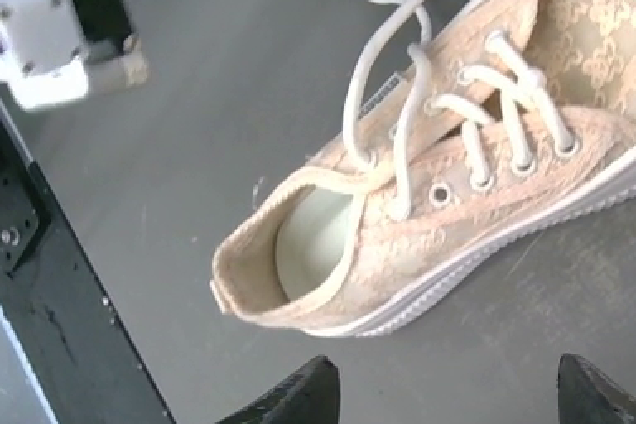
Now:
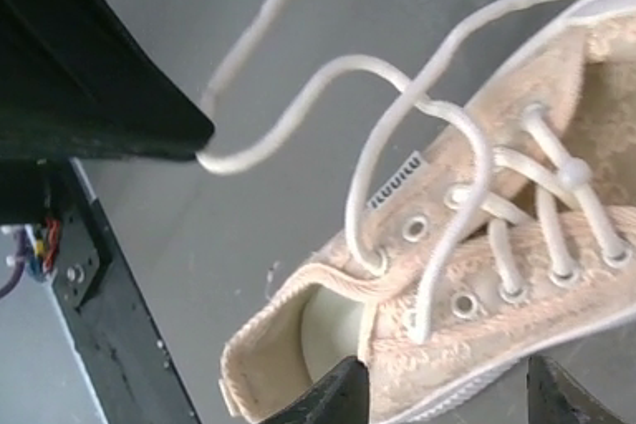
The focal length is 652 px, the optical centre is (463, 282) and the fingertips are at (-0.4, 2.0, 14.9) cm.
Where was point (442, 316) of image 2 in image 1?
[421, 204]
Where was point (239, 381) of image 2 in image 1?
[228, 283]
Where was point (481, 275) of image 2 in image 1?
[455, 169]
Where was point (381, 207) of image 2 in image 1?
[369, 115]
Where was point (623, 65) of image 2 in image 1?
[567, 0]
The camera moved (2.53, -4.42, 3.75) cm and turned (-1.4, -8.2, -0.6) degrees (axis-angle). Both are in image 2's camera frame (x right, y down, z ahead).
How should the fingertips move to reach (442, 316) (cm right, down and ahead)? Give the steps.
In image 1: (421, 204)
Lens distortion: small
Without the rotation = (421, 204) rotated by (1.4, 8.2, 0.6) degrees = (515, 188)
Parallax in y = 188 − 316 = -128 px
Pixels from centre = 188 − 282 = -94 px
Depth = (focal length × move down − pixels from centre × move ahead) ÷ parallax = (652 × (-4.42) − (-94) × 3.75) ÷ (-128) = (-2881.84 − (-352.5)) ÷ (-128) = -2529.34 ÷ (-128) = 19.8 cm
Right of the camera = (x − centre x) × depth ÷ focal length = (442 − 463) × 19.8 ÷ 652 = -0.6 cm
Down from the camera = (y − centre y) × depth ÷ focal length = (316 − 282) × 19.8 ÷ 652 = 1.0 cm
Offset = (right, down, depth) − fingertips = (-0.6, 1.0, 19.8) − (-0.4, 2.0, 14.9) = (-0.2, -1.0, 4.9) cm
Would closing now pinch that exact spot? no
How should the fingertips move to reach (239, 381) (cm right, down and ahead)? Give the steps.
In image 1: (228, 283)
Lens distortion: small
Without the rotation = (228, 283) rotated by (1.4, 8.2, 0.6) degrees = (329, 265)
Parallax in y = 265 − 381 = -116 px
Pixels from centre = 265 − 282 = -17 px
Depth = (focal length × move down − pixels from centre × move ahead) ÷ parallax = (652 × (-4.42) − (-17) × 3.75) ÷ (-116) = (-2881.84 − (-63.75)) ÷ (-116) = -2818.09 ÷ (-116) = 24.3 cm
Right of the camera = (x − centre x) × depth ÷ focal length = (239 − 463) × 24.3 ÷ 652 = -8.3 cm
Down from the camera = (y − centre y) × depth ÷ focal length = (381 − 282) × 24.3 ÷ 652 = 3.7 cm
Offset = (right, down, depth) − fingertips = (-8.3, 3.7, 24.3) − (-0.4, 2.0, 14.9) = (-7.9, 1.7, 9.4) cm
Would closing now pinch that exact spot? no
